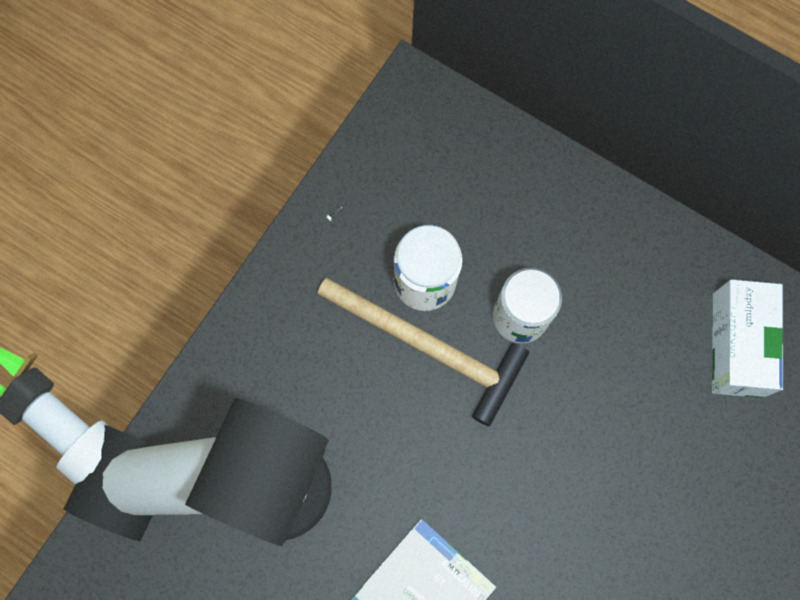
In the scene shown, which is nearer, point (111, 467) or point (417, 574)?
point (111, 467)

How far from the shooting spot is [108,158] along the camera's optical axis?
2196 millimetres

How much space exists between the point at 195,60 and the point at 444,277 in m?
1.287

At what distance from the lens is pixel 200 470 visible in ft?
3.158

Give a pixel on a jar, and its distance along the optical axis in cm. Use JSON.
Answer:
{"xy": [426, 267], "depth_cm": 120.3}

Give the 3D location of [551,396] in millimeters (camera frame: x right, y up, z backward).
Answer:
(197, -126, -1292)

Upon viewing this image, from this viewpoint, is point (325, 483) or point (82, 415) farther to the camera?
point (82, 415)

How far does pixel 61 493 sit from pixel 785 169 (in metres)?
1.512

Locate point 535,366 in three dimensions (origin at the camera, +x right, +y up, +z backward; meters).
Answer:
(0.178, -0.087, -1.301)

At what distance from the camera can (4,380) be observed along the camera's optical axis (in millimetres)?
2071

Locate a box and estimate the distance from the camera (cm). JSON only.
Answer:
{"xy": [747, 339], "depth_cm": 124.1}

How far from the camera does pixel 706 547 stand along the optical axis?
1248 mm

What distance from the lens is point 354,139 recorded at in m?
1.376

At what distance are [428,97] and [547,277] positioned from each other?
34.2 cm

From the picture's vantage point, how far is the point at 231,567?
4.044ft

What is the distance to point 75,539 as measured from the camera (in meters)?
1.238

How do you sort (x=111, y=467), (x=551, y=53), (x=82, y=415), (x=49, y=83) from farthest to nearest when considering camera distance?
(x=49, y=83) → (x=82, y=415) → (x=551, y=53) → (x=111, y=467)

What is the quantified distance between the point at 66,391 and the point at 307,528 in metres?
1.037

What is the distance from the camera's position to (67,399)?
206.4 centimetres
